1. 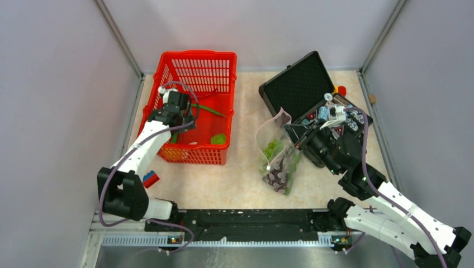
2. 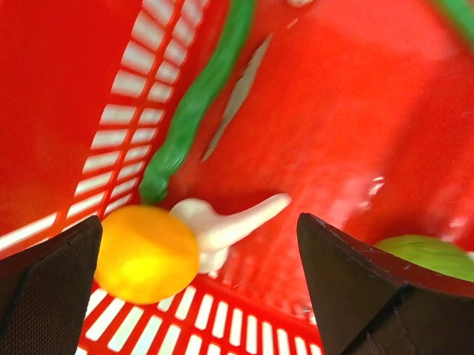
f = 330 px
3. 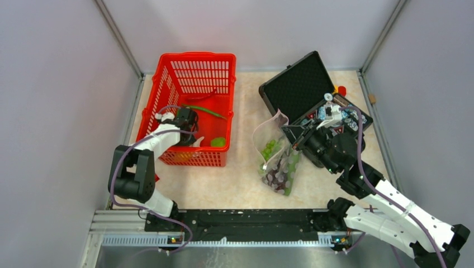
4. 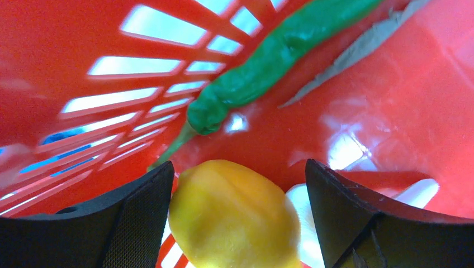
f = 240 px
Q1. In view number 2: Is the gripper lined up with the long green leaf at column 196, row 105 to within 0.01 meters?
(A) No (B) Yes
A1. A

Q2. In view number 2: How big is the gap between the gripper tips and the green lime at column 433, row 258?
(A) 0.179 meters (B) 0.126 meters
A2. A

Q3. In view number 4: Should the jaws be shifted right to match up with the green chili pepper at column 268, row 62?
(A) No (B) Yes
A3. B

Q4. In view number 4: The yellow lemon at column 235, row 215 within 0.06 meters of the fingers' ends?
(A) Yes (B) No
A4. A

